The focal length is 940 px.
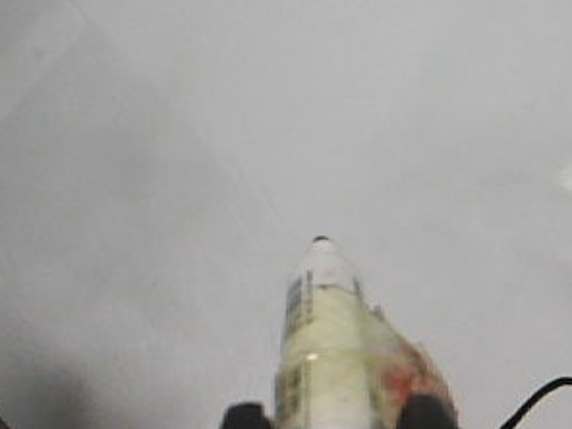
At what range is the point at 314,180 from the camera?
0.389 metres

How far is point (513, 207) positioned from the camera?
0.298 metres

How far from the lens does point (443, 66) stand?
33.2 centimetres

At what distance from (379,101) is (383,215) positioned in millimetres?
45

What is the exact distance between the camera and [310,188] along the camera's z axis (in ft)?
1.277

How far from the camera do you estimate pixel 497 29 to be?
1.030ft

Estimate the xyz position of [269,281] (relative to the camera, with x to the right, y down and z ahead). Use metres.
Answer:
(-0.007, 0.028, 0.404)

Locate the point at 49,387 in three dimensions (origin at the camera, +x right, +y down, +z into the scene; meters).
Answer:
(-0.139, 0.102, 0.569)

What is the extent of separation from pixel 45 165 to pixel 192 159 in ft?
0.557

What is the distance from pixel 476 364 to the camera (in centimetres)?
30.2

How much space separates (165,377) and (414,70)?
20.6cm

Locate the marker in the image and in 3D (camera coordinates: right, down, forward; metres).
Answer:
(335,408), at (0.006, 0.023, 0.110)

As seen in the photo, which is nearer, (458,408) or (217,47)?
(458,408)

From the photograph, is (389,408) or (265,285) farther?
(265,285)

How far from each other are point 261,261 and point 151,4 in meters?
0.177

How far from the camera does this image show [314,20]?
0.400m

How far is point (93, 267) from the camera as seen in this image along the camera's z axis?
54.2 centimetres

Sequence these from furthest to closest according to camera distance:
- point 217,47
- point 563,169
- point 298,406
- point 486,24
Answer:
point 217,47, point 486,24, point 563,169, point 298,406
